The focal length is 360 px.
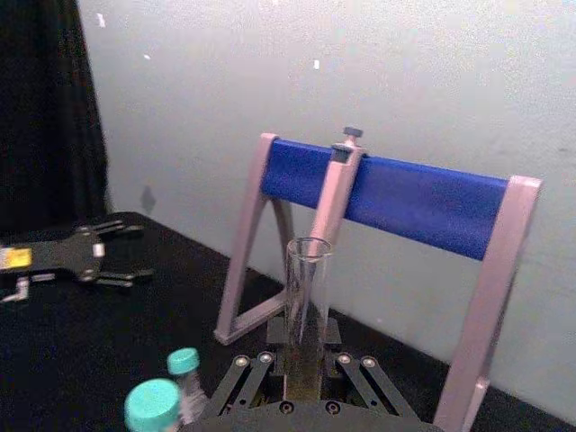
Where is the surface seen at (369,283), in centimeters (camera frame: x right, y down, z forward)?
(12.2, 9.7, 51.6)

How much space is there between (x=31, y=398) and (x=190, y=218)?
0.455 m

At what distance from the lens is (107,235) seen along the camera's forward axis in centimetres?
44.7

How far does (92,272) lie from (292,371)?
33.0 cm

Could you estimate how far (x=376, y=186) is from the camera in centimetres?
34.4

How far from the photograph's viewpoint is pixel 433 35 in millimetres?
386

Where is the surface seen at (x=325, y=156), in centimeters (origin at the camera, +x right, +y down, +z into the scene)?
(4.3, -6.5, 38.3)

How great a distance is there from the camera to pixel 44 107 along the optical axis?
869 millimetres

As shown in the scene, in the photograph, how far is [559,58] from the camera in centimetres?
32.4

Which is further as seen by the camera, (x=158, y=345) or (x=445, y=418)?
(x=158, y=345)

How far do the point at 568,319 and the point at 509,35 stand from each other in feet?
0.974

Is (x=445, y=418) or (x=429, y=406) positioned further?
(x=429, y=406)

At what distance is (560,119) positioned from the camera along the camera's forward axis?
334 millimetres

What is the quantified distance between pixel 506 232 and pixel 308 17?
37.8cm

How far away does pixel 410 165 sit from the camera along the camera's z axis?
0.329 meters

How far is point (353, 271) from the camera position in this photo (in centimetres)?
53.0

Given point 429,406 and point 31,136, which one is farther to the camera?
point 31,136

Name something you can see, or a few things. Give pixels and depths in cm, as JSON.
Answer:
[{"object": "tube", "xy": [308, 283], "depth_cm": 12.7}]
